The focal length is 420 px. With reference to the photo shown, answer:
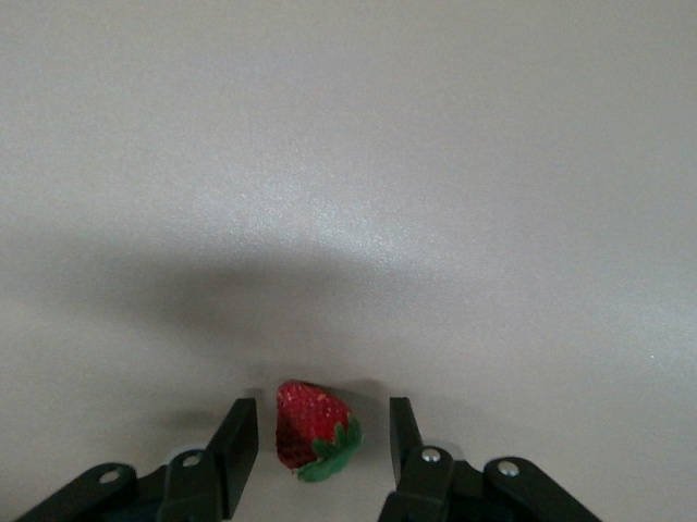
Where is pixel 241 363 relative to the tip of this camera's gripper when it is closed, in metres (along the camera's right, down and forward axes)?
(-0.035, -0.018, 0.010)

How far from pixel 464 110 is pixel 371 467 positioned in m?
0.162

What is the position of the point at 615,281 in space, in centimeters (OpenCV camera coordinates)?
(12.4, 0.9, 19.6)

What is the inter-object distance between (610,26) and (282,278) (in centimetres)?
18.8

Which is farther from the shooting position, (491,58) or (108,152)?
(491,58)

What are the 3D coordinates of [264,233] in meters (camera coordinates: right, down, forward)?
(-0.036, -0.012, 0.173)

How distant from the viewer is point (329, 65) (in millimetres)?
175

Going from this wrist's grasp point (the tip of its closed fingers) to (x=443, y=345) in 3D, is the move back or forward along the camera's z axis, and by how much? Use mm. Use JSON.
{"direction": "forward", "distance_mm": 22}

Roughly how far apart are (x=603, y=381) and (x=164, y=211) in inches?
8.27

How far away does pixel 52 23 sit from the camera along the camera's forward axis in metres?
0.160

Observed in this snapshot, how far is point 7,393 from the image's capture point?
161 mm

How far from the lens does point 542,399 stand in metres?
0.193

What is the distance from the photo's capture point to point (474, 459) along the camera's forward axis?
190 millimetres

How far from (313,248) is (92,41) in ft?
0.385

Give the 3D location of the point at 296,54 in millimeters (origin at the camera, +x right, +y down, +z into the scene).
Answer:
(-23, -86, 173)

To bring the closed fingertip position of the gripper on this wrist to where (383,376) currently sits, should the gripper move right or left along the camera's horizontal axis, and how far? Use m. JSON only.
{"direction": "right", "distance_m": 0.025}

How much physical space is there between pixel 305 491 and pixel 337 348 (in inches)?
2.48

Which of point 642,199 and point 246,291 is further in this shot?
point 642,199

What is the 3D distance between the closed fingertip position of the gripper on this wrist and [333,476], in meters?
0.037

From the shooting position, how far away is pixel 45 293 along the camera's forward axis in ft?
0.532

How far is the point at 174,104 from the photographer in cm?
16.7

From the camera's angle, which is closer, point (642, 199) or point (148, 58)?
point (148, 58)

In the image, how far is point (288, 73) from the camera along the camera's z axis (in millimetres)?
173

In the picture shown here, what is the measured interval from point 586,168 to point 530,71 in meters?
0.051

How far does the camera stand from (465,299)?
0.611 feet
